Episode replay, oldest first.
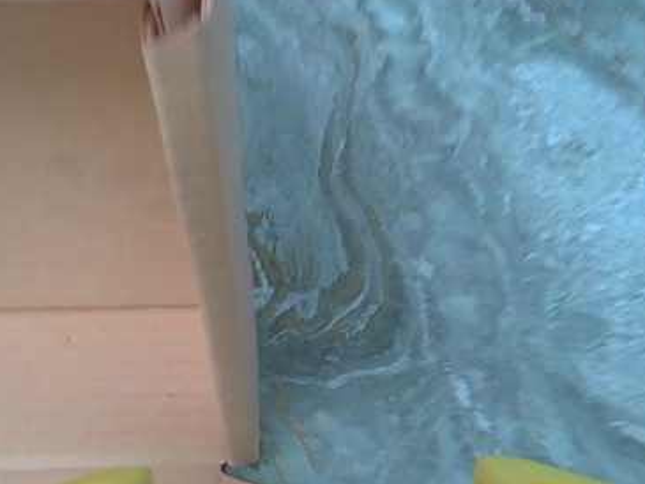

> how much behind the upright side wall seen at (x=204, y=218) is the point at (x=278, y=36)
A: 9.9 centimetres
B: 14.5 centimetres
B
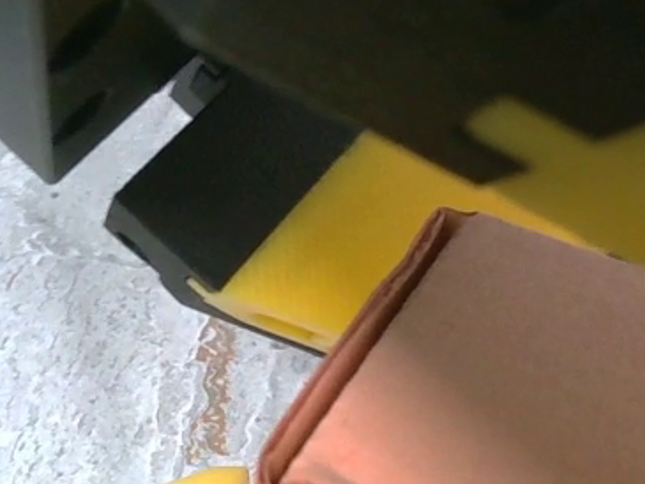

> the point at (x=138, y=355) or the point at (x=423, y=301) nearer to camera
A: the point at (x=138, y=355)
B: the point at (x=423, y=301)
B
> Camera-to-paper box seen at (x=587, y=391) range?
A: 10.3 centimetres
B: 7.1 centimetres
B
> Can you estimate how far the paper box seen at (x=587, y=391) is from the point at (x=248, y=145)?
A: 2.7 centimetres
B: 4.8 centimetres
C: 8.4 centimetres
B
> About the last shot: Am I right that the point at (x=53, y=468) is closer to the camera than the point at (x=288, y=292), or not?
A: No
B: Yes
A
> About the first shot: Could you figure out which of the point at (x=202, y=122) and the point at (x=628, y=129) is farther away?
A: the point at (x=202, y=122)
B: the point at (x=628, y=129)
B
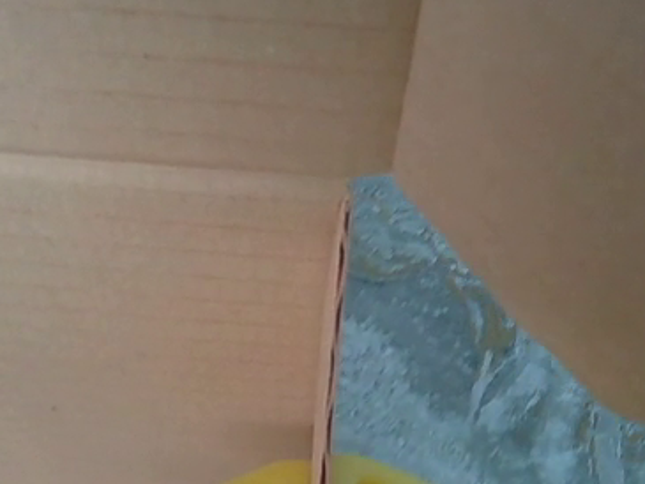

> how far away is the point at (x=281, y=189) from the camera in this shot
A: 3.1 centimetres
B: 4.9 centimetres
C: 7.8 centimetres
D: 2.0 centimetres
C
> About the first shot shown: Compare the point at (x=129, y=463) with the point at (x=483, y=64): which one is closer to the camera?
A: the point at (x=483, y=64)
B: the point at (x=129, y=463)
B
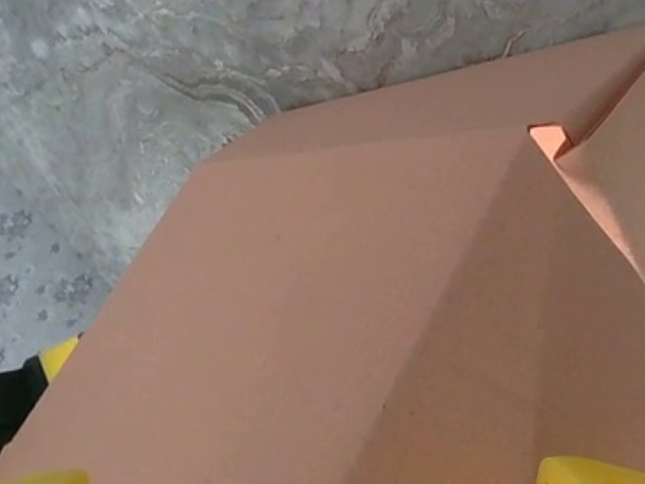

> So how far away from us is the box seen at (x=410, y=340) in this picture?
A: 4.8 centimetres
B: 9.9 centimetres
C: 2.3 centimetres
B
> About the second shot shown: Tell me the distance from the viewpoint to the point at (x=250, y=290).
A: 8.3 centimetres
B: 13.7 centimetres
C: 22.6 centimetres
A
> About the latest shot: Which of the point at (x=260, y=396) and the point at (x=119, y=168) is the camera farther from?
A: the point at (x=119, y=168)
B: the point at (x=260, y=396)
A
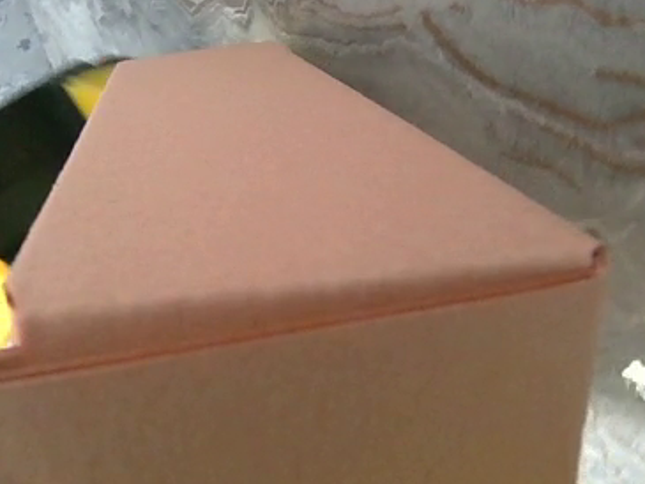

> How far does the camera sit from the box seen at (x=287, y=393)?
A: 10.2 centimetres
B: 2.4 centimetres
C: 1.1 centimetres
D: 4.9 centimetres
D
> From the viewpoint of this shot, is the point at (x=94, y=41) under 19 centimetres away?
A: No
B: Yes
A
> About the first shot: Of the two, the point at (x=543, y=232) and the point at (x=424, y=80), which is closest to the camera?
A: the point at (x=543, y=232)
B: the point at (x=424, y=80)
A
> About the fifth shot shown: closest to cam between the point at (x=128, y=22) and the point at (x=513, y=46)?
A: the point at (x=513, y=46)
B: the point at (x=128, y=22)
A
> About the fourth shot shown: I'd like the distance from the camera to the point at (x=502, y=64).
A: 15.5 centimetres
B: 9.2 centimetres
A
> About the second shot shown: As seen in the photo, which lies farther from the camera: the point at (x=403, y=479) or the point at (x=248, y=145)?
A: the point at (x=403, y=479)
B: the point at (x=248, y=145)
B
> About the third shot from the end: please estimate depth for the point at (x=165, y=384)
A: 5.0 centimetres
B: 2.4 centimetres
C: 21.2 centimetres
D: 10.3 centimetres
D
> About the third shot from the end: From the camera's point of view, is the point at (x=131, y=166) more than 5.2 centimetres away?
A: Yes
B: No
A
